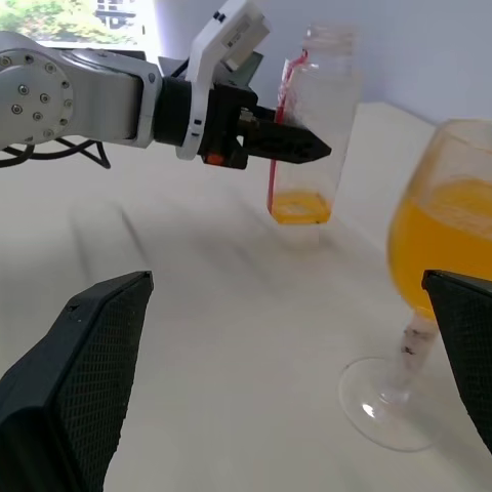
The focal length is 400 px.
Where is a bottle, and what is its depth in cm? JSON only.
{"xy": [320, 86], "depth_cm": 29.1}
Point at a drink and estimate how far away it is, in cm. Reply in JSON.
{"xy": [473, 228], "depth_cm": 15.3}
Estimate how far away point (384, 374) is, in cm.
26.6
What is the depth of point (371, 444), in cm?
22.7
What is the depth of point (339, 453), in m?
0.22
